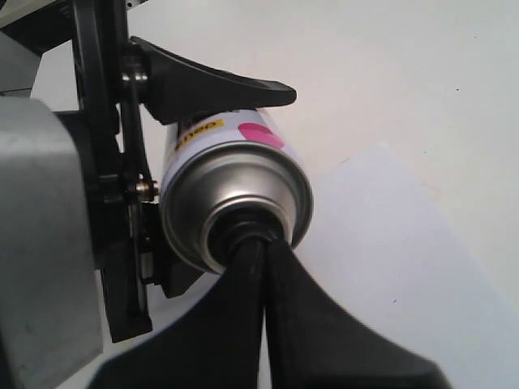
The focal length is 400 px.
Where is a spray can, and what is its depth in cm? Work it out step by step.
Position in the image: (229, 165)
Endpoints: (160, 208), (302, 172)
Span in pixels = √((302 - 160)² + (208 - 172)²) = 146 px
Physical span ≈ 5.4 cm
Depth = focal length × physical span / span in pixels = 400 × 5.4 / 146 = 14.8 cm
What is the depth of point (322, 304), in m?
0.080
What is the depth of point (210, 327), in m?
0.070
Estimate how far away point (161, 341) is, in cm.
6.4
